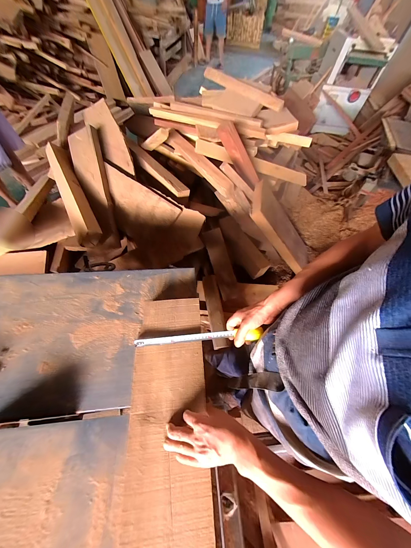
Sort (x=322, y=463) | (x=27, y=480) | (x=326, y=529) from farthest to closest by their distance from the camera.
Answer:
1. (x=27, y=480)
2. (x=322, y=463)
3. (x=326, y=529)

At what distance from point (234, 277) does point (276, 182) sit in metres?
0.655

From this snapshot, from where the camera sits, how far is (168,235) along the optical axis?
111.2cm

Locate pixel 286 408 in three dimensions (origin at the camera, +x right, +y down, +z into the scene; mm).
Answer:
(136, 228, 340)

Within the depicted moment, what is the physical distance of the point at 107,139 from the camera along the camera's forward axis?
1.305m

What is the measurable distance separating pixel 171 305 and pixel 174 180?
2.949 ft

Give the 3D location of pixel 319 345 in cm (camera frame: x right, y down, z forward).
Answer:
(15.8, 9.9, 27.9)

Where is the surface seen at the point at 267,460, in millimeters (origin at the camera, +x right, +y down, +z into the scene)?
(102, 307, 331)

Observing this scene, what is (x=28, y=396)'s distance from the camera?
496mm

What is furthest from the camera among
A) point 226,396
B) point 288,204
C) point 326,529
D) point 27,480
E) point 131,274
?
point 288,204

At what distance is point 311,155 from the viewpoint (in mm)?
2161

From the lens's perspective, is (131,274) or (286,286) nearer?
(286,286)

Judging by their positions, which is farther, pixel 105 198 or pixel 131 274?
pixel 105 198

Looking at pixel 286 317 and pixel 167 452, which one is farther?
pixel 167 452

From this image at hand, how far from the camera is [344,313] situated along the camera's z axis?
26.1 cm

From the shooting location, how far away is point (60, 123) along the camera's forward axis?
128.8cm

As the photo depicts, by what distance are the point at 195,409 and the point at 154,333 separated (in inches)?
8.27

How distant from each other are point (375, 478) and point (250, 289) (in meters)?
1.164

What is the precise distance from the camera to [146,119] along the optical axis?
5.436ft

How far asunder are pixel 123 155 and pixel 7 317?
3.566 ft

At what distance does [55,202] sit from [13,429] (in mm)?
1140

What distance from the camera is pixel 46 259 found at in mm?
1063

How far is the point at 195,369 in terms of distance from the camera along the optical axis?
1.673 feet
